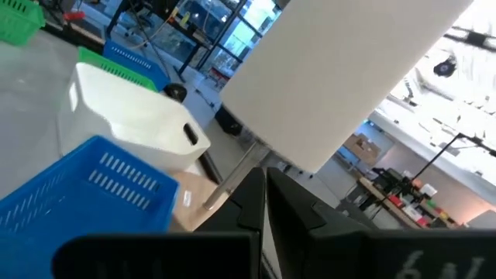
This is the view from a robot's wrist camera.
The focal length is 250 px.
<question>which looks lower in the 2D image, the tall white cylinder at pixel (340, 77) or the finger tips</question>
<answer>the finger tips</answer>
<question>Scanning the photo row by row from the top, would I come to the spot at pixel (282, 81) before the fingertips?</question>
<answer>yes</answer>
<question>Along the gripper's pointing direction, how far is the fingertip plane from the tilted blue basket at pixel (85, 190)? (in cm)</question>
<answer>14.4 centimeters</answer>
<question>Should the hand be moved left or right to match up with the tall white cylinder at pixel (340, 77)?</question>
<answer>right</answer>
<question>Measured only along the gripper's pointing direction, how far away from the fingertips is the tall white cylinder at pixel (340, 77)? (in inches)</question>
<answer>5.9 inches</answer>
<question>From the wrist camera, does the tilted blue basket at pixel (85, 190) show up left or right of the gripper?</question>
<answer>left</answer>
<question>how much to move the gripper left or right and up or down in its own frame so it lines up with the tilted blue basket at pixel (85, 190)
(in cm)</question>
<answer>left 18.8 centimeters; down 9.5 centimeters</answer>
